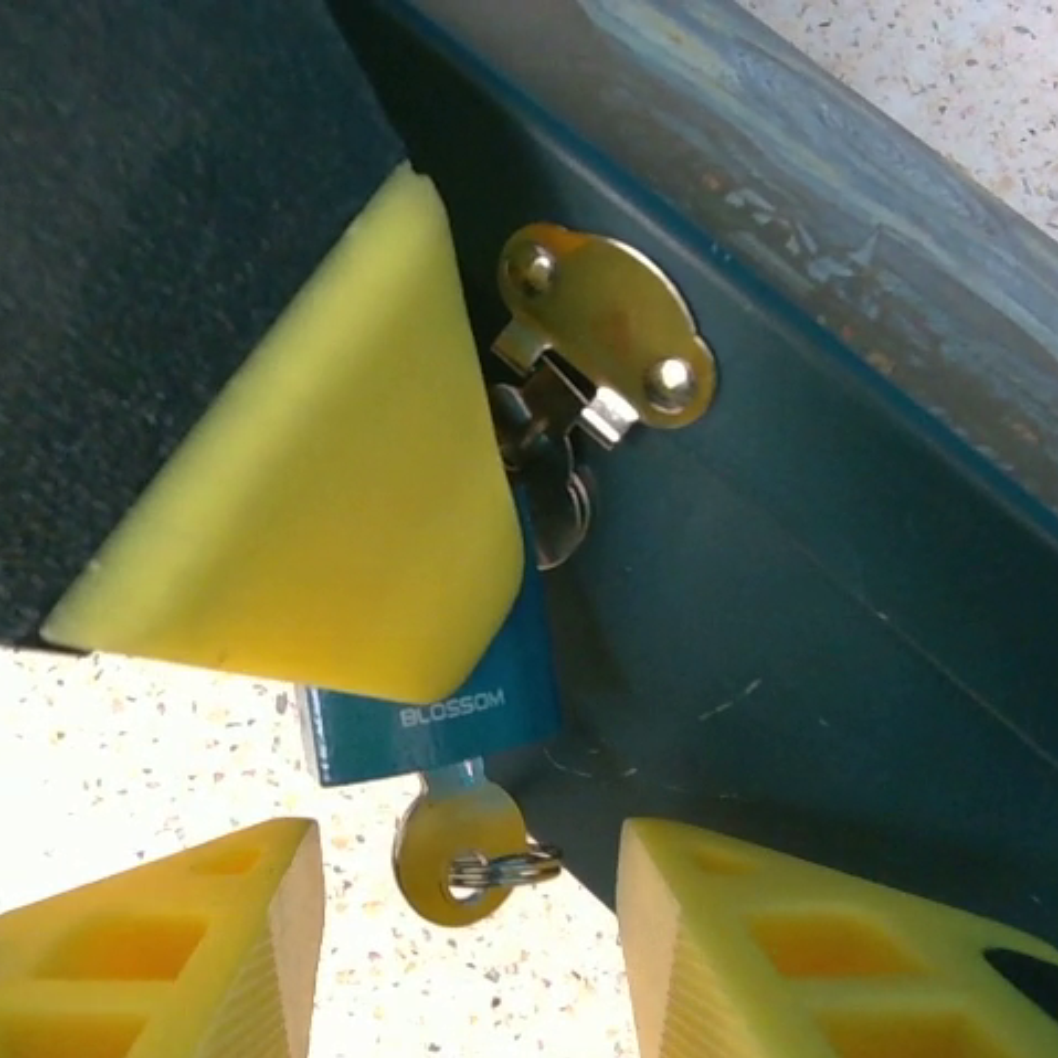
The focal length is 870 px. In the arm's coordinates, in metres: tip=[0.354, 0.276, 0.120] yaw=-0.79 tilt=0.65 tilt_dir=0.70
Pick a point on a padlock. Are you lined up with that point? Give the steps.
Padlock: at (438, 716)
Where the gripper would land, going straight down: (469, 854)
Gap right in the image ≈ -0.004 m
Gap up in the image ≈ 0.016 m
Image right, in the arm's axes = (cos(yaw), sin(yaw)) = (cos(-0.79), sin(-0.79)) = (0.704, -0.710)
Image up, in the arm's axes = (-sin(yaw), cos(yaw)) = (0.710, 0.704)
Move = gap right * image right + gap up * image up = -0.004 * (0.704, -0.710) + 0.016 * (0.710, 0.704) = (0.009, 0.014) m
New position = tip + move = (0.354, 0.276) + (0.009, 0.014) = (0.363, 0.290) m
Length of the move = sqrt(0.009^2 + 0.014^2) = 0.017 m
Lined up (within 0.02 m)? 0.017 < 0.02, so yes
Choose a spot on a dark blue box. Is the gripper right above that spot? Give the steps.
Dark blue box: at (809, 639)
Where the gripper would land, going straight down: (469, 854)
Gap right in the image ≈ 0.029 m
Gap up in the image ≈ 0.022 m
Image right, in the arm's axes = (cos(yaw), sin(yaw)) = (cos(-0.79), sin(-0.79)) = (0.704, -0.710)
Image up, in the arm's axes = (-sin(yaw), cos(yaw)) = (0.710, 0.704)
Move = gap right * image right + gap up * image up = 0.029 * (0.704, -0.710) + 0.022 * (0.710, 0.704) = (0.036, -0.005) m
New position = tip + move = (0.354, 0.276) + (0.036, -0.005) = (0.390, 0.271) m
Length of the move = sqrt(0.036^2 + (-0.005)^2) = 0.036 m
Lined up (within 0.02 m)? 0.036 >= 0.02, so no
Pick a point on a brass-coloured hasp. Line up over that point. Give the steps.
Brass-coloured hasp: at (610, 332)
Where the gripper would land, going straight down: (469, 854)
Gap right in the image ≈ 0.010 m
Gap up in the image ≈ 0.047 m
Image right, in the arm's axes = (cos(yaw), sin(yaw)) = (cos(-0.79), sin(-0.79)) = (0.704, -0.710)
Image up, in the arm's axes = (-sin(yaw), cos(yaw)) = (0.710, 0.704)
Move = gap right * image right + gap up * image up = 0.010 * (0.704, -0.710) + 0.047 * (0.710, 0.704) = (0.040, 0.026) m
New position = tip + move = (0.354, 0.276) + (0.040, 0.026) = (0.394, 0.302) m
Length of the move = sqrt(0.040^2 + 0.026^2) = 0.048 m
Lined up already (within 0.02 m)? 0.048 >= 0.02, so no
